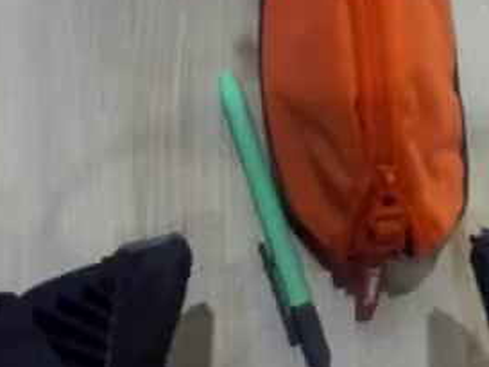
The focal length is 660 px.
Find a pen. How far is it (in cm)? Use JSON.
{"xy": [267, 196], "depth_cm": 28.0}
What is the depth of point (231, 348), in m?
0.265
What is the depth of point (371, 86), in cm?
21.6
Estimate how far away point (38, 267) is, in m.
0.266
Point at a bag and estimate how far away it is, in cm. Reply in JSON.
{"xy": [364, 70], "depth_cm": 21.7}
